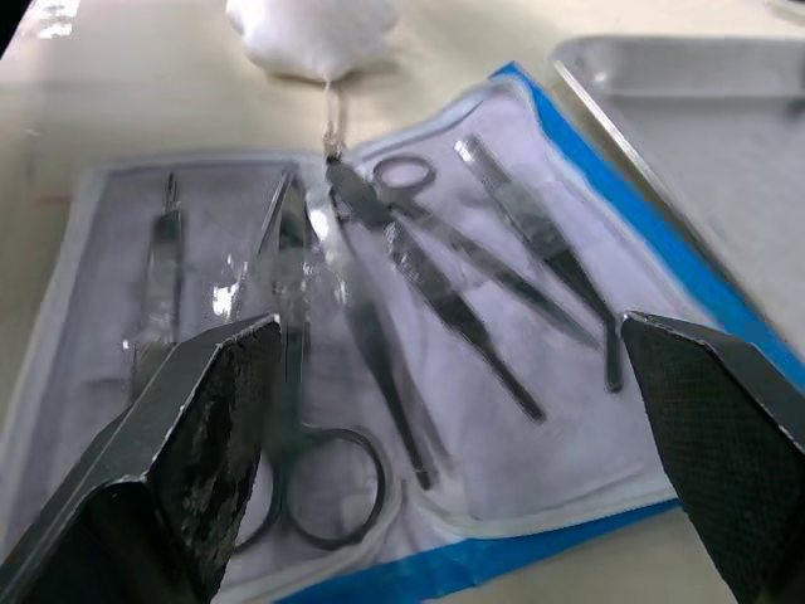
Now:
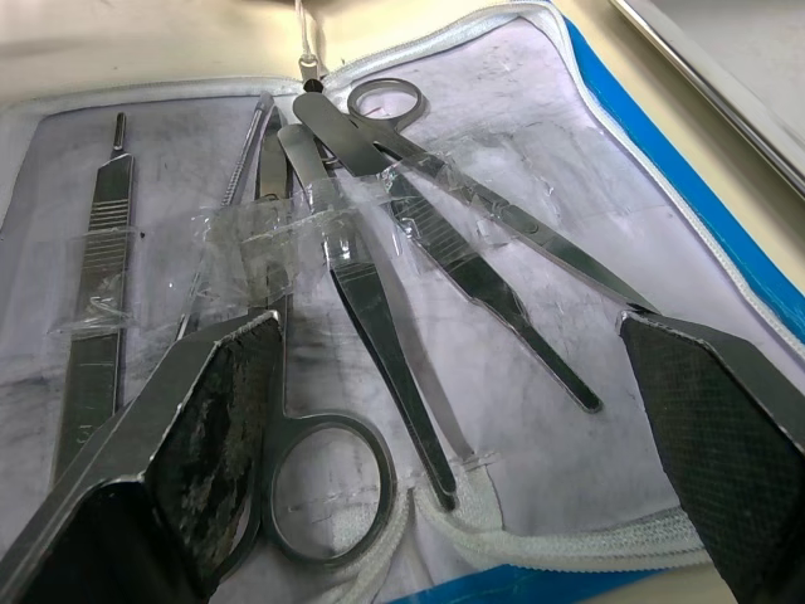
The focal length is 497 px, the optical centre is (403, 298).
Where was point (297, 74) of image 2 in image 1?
[322, 149]
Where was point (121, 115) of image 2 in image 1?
[172, 175]
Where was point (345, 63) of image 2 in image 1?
[361, 141]
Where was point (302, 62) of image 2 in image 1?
[326, 139]
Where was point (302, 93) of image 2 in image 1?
[328, 168]
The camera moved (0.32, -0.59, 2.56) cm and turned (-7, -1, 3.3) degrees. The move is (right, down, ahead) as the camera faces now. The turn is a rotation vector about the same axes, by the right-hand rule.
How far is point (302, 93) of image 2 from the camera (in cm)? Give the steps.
Match in image 1: (328, 168)
Lens distortion: small
With the camera's turn undone = (328, 168) rotated by (7, 1, -3.3) degrees = (325, 106)
Shift in x = 325 − 302 = 23 px
Pixels from centre = 325 − 403 = -78 px
Depth = (focal length × move right − pixels from centre × move ahead) / shift = (497 × 0.32 − (-78) × 2.56) / 23 = (159.04 − (-199.68)) / 23 = 358.72 / 23 = 15.6 cm
